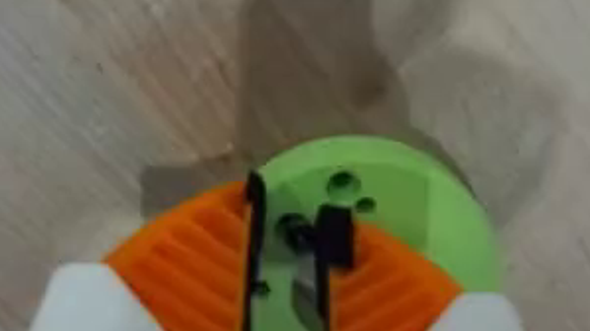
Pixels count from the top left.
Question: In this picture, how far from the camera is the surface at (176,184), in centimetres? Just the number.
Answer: 22.0

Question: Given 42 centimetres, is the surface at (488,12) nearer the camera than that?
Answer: yes

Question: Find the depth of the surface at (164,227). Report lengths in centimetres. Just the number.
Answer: 17.2

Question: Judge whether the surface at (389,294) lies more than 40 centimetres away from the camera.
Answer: no

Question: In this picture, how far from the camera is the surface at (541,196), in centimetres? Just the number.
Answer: 22.6

